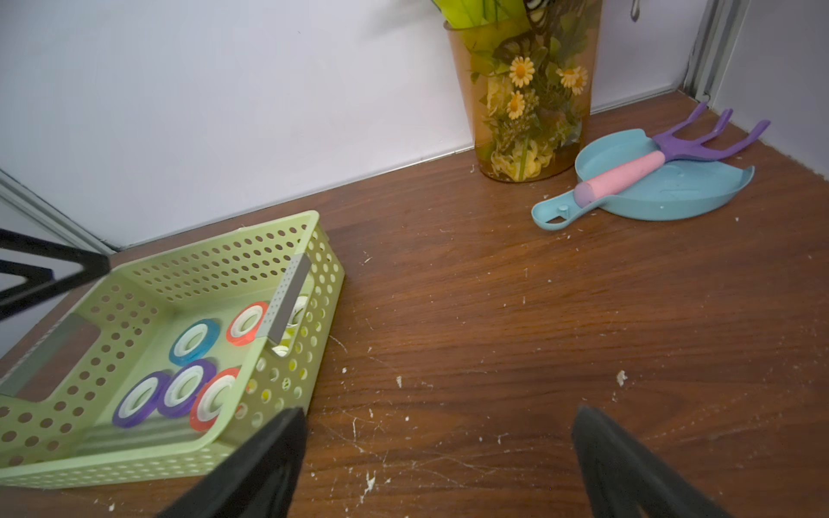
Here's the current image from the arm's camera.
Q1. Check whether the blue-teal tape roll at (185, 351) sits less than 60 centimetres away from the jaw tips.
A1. Yep

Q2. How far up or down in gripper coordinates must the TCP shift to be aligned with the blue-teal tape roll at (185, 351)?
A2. 15.6 centimetres down

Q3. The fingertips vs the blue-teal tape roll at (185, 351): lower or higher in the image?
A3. Lower

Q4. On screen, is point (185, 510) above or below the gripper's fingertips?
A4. Below

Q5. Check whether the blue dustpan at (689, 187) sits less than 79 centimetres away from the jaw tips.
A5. Yep

